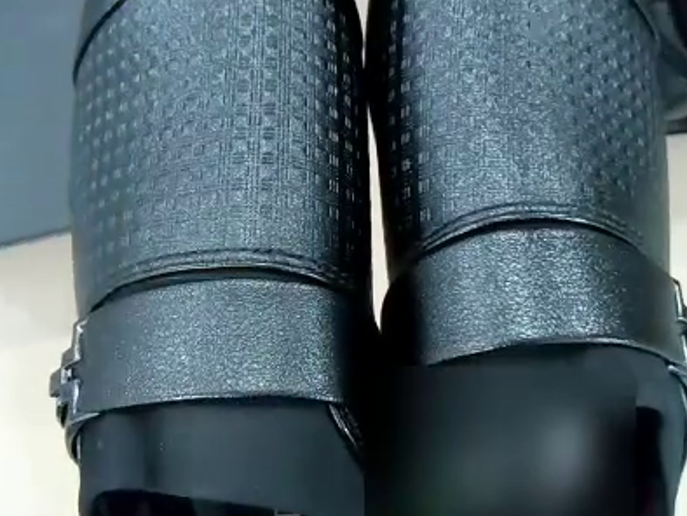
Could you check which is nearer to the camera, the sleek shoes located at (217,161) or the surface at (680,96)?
The sleek shoes located at (217,161) is closest.

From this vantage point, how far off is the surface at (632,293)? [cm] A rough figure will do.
The depth is 11 cm.

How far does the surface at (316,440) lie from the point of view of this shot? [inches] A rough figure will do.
Roughly 4 in.

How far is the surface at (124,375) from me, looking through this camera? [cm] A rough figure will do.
11 cm, roughly.

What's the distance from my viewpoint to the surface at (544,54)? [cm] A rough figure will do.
13 cm from the camera.

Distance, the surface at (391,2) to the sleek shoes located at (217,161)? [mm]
Looks like 60 mm.

